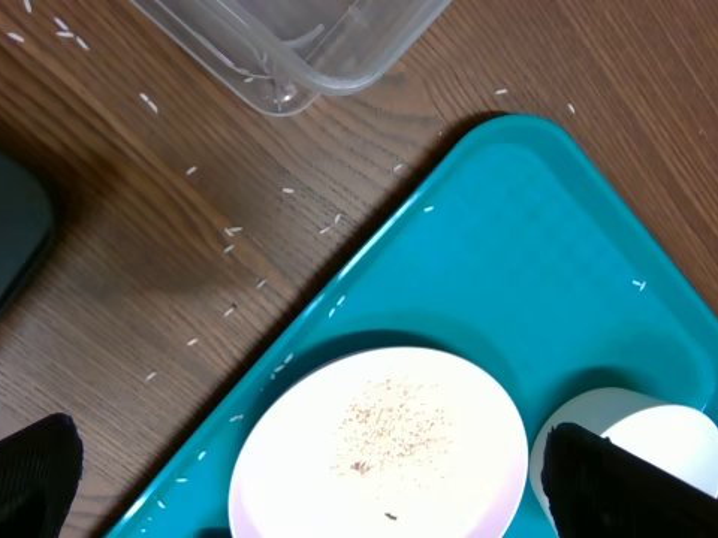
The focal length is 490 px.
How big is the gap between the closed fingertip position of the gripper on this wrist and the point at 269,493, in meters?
0.21

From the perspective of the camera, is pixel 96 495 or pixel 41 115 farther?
pixel 96 495

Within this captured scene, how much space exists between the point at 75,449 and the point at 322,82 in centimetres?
11.9

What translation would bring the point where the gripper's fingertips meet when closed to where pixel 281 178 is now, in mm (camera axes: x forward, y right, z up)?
(161, -31, 82)

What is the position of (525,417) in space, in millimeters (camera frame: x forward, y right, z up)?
(335, 110, -100)

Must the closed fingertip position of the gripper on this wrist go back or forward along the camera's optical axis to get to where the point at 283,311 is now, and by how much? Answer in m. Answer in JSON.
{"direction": "forward", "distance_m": 0.178}

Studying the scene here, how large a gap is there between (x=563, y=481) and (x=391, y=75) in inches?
8.67

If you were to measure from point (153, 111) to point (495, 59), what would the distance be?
185 millimetres

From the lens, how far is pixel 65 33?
8.34 inches

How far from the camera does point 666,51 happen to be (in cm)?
30.3

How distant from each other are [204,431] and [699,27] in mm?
373

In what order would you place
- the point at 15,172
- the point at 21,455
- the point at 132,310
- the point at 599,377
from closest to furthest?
the point at 21,455 < the point at 15,172 < the point at 132,310 < the point at 599,377

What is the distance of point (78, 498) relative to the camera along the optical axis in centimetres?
26.5

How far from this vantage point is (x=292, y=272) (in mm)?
269

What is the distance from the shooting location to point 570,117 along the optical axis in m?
0.29

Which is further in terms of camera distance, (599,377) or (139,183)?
(599,377)

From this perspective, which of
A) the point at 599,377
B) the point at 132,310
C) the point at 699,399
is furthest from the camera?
the point at 699,399

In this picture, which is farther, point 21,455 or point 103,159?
point 103,159

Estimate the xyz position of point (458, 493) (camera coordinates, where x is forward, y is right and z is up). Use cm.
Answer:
(32.0, 6.4, -14.6)

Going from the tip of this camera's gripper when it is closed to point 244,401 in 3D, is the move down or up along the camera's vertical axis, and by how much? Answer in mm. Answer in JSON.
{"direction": "down", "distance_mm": 42}

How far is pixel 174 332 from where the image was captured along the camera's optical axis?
0.26 meters

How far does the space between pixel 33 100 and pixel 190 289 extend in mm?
117

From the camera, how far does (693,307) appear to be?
1.117 ft

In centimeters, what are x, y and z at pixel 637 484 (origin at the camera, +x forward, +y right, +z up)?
(7.4, 4.0, -3.1)

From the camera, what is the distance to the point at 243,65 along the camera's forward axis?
235mm

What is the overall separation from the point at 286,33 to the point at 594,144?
0.19 meters

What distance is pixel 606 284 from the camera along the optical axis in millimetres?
327
